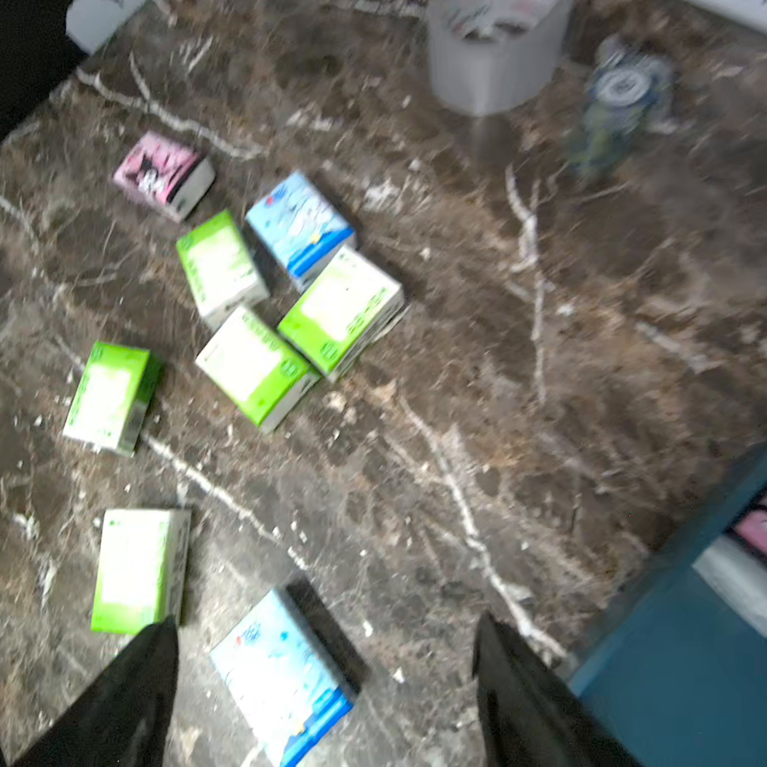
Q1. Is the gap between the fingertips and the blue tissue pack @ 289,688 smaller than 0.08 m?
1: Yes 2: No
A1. 2

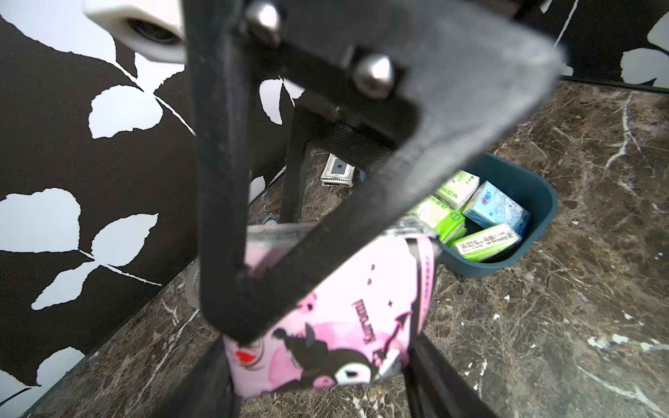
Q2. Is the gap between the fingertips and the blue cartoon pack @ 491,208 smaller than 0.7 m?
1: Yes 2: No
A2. 1

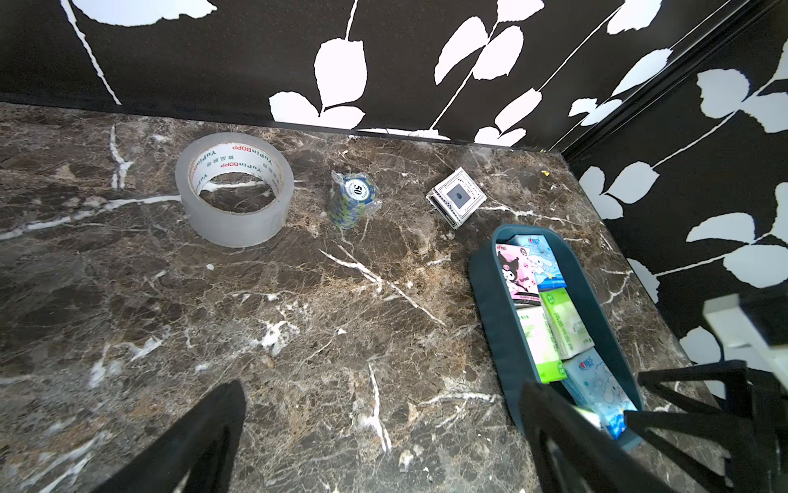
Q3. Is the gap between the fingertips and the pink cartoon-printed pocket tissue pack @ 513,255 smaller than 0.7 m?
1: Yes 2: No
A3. 1

